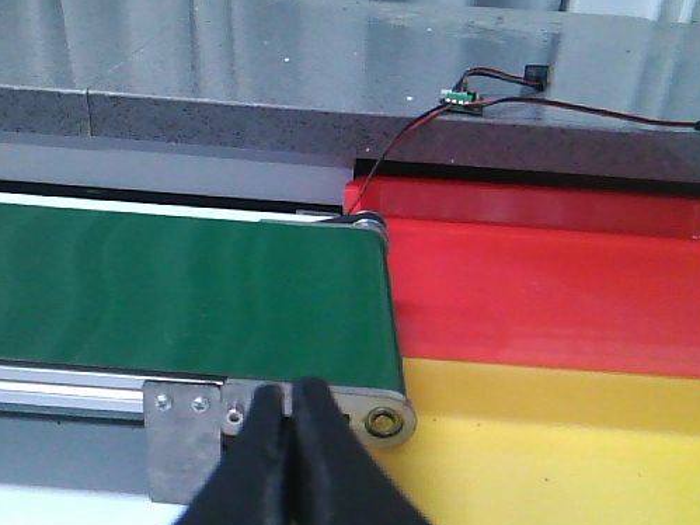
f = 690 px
(1) Which direction, left or right, aligns the end effector with the red tray seen at (x=539, y=277)?
Solution: right
(2) Do I correct left or right to get aligned with the yellow tray seen at (x=587, y=484)?
Solution: right
(3) Would a 83 centimetres advance of the TCP along its approach vector fall short of the red tray seen at (x=539, y=277)? (yes/no)
Solution: no
(4) What's the remaining forward stroke to the yellow tray seen at (x=587, y=484), in cm?
Solution: 17.7
